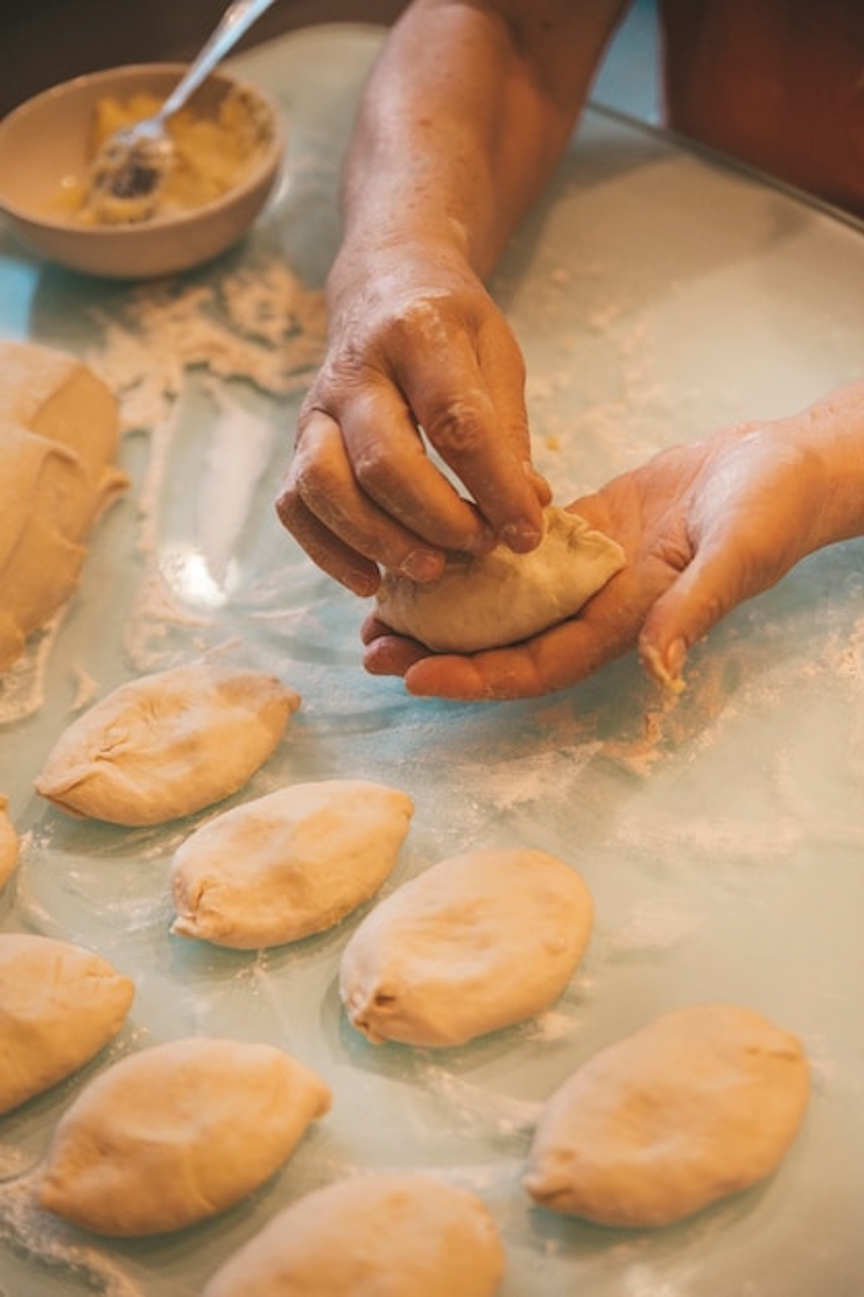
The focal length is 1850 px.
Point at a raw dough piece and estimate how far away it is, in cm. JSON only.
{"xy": [371, 1244], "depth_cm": 58.2}
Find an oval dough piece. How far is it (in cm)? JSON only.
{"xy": [177, 1136], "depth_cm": 61.2}
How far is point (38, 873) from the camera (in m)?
0.720
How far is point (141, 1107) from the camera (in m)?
0.622
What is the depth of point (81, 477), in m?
0.835
